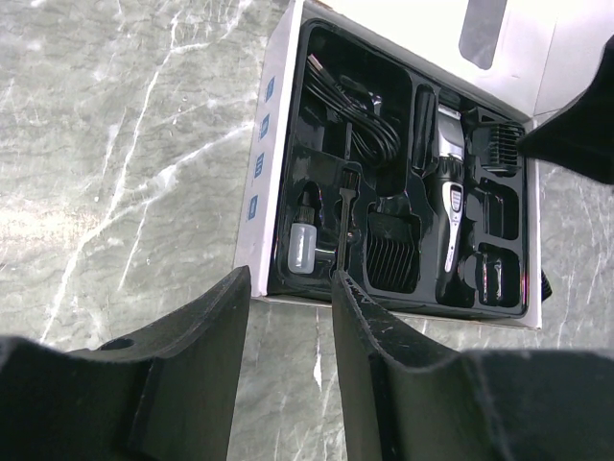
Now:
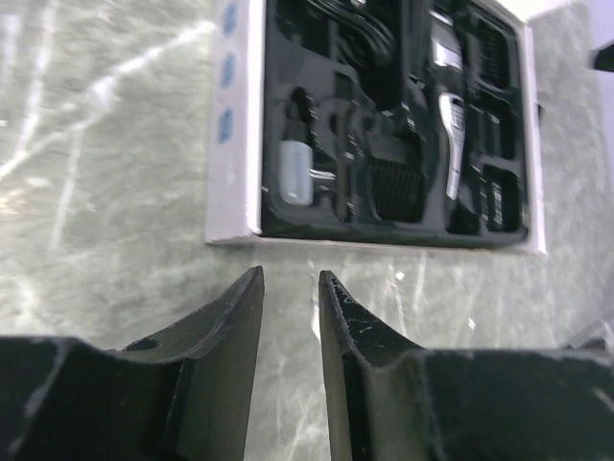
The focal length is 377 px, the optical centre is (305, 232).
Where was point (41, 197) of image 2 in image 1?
[115, 252]
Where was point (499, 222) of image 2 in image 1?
[498, 297]
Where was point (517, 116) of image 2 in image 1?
[520, 200]
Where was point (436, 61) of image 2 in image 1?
[439, 154]
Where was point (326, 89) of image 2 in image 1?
[335, 181]
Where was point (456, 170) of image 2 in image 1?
[452, 247]
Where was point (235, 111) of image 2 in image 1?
[259, 197]
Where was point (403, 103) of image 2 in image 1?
[405, 190]
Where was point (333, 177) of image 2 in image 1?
[334, 251]
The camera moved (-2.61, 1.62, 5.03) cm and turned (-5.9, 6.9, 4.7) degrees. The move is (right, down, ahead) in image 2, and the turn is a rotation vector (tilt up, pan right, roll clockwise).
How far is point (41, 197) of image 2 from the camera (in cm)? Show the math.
In image 1: (115, 252)
Lens distortion: small
Without the rotation = (115, 252) rotated by (5.9, -6.9, -4.7) degrees = (56, 232)
Disparity in y = 232 - 197 = 35 px
Pixels from centre = 232 - 232 = 0 px
Depth = (focal length · move down - pixels from centre · move ahead) / disparity = (377 · 1.62 - 0 · 5.03) / 35 = (610.74 - 0) / 35 = 610.74 / 35 = 17.4 cm
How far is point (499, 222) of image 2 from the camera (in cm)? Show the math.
In image 1: (498, 297)
Lens distortion: small
Without the rotation = (498, 297) rotated by (5.9, -6.9, -4.7) degrees = (445, 242)
Disparity in x = 445 - 499 = -54 px
Pixels from centre = 445 - 305 = 140 px
Depth = (focal length · move right - pixels from centre · move ahead) / disparity = (377 · (-2.61) - 140 · 5.03) / (-54) = (-983.97 - 704.2) / (-54) = -1688.17 / (-54) = 31.3 cm
